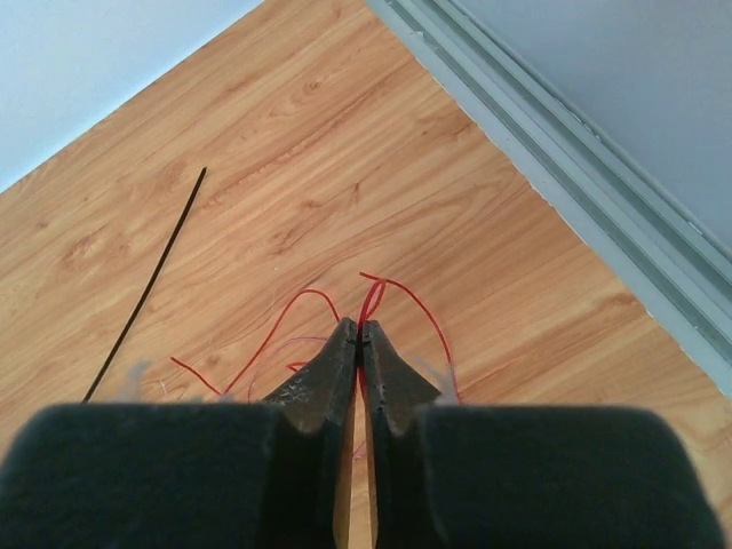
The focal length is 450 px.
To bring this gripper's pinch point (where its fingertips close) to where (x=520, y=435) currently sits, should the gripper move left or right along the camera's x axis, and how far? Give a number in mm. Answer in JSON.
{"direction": "right", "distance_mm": 18}

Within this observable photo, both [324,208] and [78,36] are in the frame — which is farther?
[78,36]

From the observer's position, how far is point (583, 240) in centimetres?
27.8

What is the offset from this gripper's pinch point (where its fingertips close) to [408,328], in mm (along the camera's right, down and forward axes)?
(37, 18, 144)

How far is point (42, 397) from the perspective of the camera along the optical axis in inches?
14.78

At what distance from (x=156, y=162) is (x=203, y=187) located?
0.244 feet

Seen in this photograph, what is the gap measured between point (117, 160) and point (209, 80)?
4.99 inches

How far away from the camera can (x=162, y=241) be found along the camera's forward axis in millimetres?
394

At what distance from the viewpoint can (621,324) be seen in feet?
0.832

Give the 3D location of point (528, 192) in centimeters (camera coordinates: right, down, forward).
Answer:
(11.2, -5.3, 30.0)

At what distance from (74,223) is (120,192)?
59mm

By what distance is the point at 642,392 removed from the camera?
0.238m

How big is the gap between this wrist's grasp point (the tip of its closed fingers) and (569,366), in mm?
168

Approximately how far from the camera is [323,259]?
334 millimetres

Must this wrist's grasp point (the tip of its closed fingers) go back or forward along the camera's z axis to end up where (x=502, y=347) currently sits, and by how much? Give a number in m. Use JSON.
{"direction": "forward", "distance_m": 0.121}

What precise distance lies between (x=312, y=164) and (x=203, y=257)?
12.1 centimetres

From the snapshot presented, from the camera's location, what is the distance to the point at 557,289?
272mm

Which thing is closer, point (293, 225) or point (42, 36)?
point (293, 225)

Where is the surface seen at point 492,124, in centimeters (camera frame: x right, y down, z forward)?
(9.9, -11.2, 33.7)

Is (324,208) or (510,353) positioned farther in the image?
(324,208)

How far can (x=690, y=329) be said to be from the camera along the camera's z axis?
0.814ft

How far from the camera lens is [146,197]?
422mm

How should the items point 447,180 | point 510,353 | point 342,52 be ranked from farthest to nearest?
point 342,52 → point 447,180 → point 510,353

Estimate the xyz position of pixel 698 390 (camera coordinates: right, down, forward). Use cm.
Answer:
(17.6, 6.2, 23.1)

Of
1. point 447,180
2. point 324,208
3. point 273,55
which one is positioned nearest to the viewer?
point 447,180

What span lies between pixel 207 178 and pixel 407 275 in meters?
0.216

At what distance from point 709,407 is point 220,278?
32.8 centimetres
